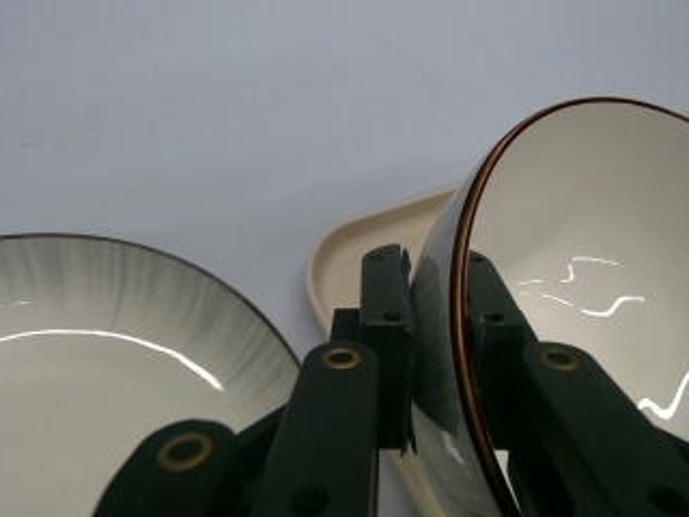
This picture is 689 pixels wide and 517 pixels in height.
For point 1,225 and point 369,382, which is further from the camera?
point 1,225

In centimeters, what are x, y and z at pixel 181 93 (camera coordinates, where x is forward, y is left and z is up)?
(25.9, 8.8, 8.9)

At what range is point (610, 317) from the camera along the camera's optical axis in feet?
0.441

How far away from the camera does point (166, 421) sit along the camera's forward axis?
6.41 inches

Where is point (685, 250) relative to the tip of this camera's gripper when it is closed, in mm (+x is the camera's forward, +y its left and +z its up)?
(1, -71, 9)

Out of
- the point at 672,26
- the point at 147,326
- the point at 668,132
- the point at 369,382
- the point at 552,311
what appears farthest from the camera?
the point at 672,26

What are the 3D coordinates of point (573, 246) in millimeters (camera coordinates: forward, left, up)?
(131, -66, 3)

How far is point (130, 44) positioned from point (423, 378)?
275 mm

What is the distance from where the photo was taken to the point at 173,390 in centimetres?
16.7

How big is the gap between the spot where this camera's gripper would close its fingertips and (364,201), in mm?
132

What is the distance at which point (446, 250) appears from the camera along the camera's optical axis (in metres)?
0.080

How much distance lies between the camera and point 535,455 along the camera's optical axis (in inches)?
2.39

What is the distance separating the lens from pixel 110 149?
0.230 m

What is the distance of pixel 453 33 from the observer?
34.2 cm

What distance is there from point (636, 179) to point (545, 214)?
0.023 metres

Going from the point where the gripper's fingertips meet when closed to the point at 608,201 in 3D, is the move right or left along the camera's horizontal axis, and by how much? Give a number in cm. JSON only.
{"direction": "right", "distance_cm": 5.1}

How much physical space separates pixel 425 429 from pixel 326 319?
111 mm

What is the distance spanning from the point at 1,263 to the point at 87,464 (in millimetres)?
73

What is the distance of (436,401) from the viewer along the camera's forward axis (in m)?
0.076

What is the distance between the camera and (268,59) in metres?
0.288

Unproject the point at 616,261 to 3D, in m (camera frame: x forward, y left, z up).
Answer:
(0.128, -0.078, -0.001)

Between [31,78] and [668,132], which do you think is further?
[31,78]

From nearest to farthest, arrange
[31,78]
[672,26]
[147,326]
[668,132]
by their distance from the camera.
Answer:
[668,132] → [147,326] → [31,78] → [672,26]

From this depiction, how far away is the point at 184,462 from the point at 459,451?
0.125 feet

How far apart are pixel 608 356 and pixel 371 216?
118 mm

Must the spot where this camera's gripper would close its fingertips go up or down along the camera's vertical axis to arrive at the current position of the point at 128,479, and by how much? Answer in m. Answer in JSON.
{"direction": "down", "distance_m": 0.017}
